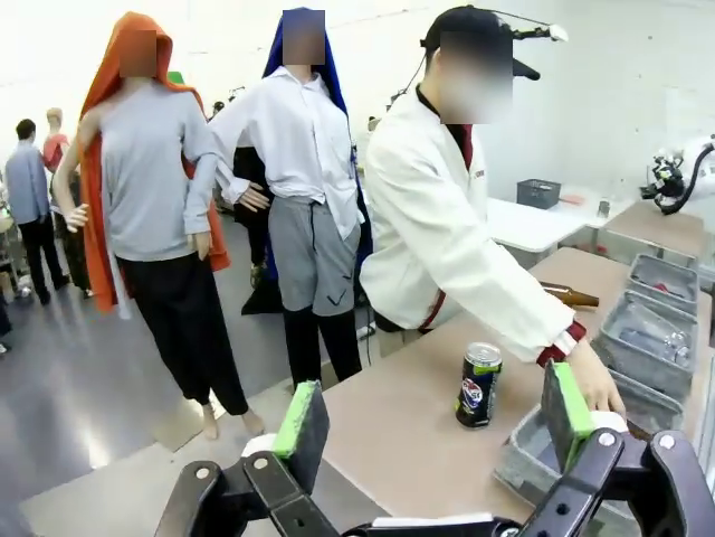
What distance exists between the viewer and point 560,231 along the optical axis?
5.053 feet

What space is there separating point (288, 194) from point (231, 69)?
15.755ft

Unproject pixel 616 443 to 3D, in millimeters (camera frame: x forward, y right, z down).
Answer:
(77, 61, 40)

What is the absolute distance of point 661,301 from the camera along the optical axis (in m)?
0.810

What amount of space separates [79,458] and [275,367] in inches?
45.79

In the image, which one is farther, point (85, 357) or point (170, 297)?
point (85, 357)

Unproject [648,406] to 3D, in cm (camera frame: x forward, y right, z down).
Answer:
(53.5, 49.1, 22.3)

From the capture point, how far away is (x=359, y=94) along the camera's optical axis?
14.959ft

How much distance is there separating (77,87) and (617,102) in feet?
18.297

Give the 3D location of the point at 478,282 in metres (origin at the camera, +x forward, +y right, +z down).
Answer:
(0.609, 0.186, 0.012)

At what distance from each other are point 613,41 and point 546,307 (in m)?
3.453

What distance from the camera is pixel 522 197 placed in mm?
2253

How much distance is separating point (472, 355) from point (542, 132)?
3250mm

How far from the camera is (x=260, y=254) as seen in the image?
61.87 inches

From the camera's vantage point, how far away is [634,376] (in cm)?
60.2

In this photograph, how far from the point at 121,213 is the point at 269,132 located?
55.8 centimetres

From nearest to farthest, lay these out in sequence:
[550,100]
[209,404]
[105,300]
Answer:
[105,300]
[209,404]
[550,100]

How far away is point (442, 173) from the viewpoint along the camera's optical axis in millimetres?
693

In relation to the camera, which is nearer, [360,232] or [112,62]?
[112,62]

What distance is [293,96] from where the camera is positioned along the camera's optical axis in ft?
4.147

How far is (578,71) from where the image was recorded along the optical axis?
2.955 m

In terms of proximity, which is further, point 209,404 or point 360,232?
point 209,404

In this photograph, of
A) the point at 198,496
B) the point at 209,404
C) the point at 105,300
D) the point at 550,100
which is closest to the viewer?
the point at 198,496
